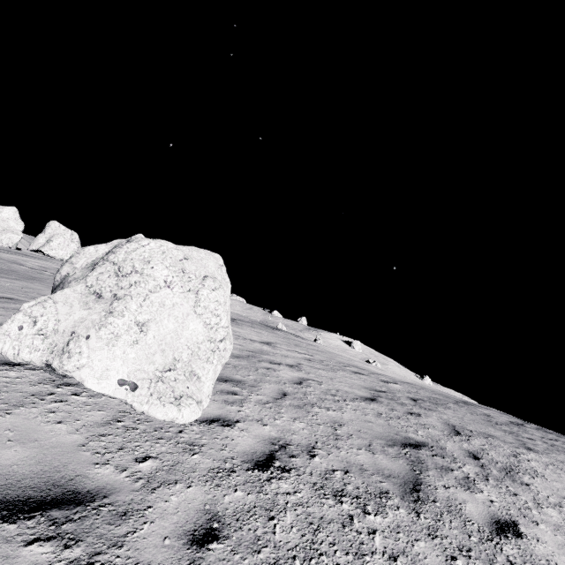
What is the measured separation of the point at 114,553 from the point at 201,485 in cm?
100

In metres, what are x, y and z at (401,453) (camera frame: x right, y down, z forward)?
(2.16, 3.10, 5.13)

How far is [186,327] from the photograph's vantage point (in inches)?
46.7

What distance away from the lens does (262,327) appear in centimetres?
2091

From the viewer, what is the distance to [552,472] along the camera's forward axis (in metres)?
6.10

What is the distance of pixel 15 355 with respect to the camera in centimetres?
94

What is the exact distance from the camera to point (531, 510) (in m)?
4.34

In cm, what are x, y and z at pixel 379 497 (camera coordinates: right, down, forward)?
(125, 279, 366)

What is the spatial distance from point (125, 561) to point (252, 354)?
7.84 metres

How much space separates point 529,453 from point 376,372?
8629 mm

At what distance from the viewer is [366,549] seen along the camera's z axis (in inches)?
109

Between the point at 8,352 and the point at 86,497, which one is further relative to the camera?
the point at 86,497

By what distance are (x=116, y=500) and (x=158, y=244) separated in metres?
2.60

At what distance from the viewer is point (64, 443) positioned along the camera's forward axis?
3.00 metres

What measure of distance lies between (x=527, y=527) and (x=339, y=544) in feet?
10.4

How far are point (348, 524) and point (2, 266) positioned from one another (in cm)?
1753

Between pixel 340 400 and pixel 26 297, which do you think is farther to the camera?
pixel 26 297

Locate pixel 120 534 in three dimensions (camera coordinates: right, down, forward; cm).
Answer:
(-126, 197, 220)

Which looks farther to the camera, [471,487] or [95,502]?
[471,487]

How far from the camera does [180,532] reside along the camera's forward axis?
2.37 m

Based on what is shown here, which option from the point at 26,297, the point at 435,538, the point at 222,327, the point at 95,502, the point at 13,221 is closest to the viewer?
the point at 222,327

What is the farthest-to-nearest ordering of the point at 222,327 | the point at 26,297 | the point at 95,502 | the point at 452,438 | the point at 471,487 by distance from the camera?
the point at 26,297 → the point at 452,438 → the point at 471,487 → the point at 95,502 → the point at 222,327

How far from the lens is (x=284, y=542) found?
101 inches
